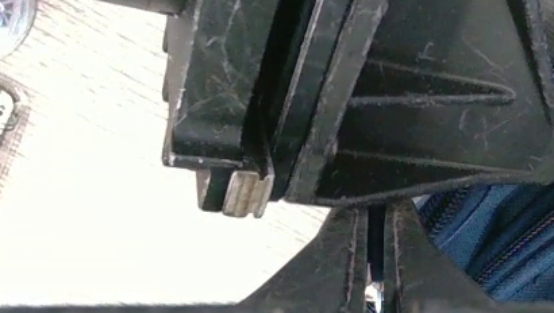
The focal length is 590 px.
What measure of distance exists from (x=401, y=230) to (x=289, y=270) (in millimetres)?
27

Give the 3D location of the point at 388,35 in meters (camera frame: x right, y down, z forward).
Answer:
(0.021, -0.023, 0.108)

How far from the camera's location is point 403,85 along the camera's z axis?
4.30 inches

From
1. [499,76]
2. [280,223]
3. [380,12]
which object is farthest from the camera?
[280,223]

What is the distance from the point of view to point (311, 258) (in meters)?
0.100

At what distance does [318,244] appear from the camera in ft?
0.350

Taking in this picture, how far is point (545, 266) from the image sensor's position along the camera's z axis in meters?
0.154

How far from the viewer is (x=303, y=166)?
10.3cm

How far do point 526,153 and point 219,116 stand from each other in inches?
3.12

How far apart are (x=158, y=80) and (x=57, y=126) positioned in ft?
0.160

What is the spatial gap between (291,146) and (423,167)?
0.039m

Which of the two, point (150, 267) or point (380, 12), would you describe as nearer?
point (380, 12)

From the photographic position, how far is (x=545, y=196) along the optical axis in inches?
6.12

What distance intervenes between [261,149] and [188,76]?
1.8cm

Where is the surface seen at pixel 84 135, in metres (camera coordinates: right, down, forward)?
(-0.078, -0.009, 0.261)

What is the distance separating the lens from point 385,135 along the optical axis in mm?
120

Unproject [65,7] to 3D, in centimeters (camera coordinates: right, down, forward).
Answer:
(-8.3, -6.0, 25.3)

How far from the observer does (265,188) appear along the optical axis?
93mm

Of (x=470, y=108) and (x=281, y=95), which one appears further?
(x=470, y=108)

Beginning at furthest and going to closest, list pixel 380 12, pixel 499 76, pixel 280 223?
pixel 280 223 → pixel 499 76 → pixel 380 12

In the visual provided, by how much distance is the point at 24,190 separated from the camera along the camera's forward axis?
27.3 centimetres

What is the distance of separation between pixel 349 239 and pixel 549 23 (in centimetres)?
14.9
